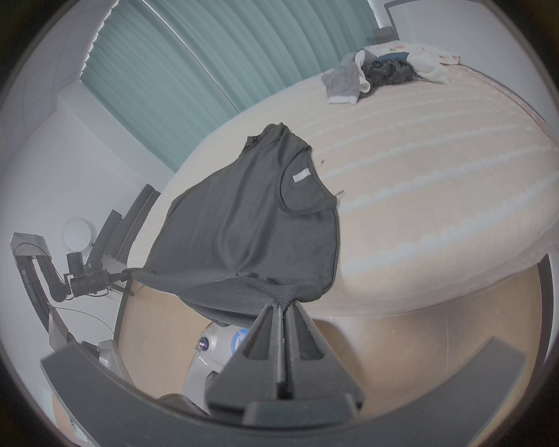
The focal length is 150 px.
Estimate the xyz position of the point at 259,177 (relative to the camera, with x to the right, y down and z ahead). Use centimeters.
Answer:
(-4.3, -10.2, 33.0)

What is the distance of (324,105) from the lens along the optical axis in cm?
41.1

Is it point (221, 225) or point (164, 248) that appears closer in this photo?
point (221, 225)

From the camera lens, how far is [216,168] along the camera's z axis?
1.739ft

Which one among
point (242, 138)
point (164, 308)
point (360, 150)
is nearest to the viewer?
point (360, 150)

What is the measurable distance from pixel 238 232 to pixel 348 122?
0.347 m

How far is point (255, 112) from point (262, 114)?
19.8 cm

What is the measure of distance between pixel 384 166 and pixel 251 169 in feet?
0.977

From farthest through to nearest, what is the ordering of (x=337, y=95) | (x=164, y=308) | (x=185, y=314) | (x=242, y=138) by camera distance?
1. (x=164, y=308)
2. (x=185, y=314)
3. (x=242, y=138)
4. (x=337, y=95)

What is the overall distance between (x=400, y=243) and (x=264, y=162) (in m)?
0.329

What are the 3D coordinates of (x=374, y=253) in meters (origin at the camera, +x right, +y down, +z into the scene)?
(0.104, 0.033, 0.146)

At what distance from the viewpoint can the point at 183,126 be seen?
157.6cm

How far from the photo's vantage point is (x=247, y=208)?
291 millimetres

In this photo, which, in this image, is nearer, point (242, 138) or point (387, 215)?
point (387, 215)

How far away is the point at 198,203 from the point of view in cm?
42.8

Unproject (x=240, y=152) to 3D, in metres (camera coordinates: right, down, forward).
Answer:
(-0.138, -0.249, 0.497)

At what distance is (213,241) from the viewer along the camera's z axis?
0.286m

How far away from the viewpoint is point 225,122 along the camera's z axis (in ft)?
5.142

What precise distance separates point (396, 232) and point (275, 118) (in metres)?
0.609

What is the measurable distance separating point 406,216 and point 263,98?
5.870 feet

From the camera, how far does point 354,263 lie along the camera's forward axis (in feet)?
0.504

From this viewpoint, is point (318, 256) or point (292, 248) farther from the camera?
point (292, 248)

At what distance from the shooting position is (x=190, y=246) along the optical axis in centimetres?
31.4
